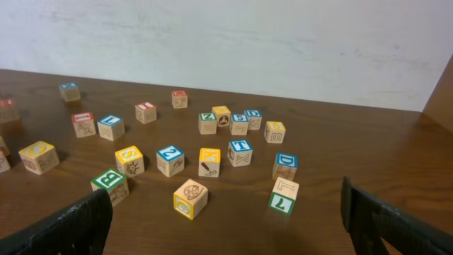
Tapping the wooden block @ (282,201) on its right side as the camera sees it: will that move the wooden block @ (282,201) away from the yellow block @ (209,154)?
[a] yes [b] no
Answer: b
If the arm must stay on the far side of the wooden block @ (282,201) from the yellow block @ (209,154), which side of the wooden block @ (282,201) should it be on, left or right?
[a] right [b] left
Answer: a
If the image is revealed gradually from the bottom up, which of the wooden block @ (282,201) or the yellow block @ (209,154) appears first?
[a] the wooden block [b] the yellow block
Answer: a
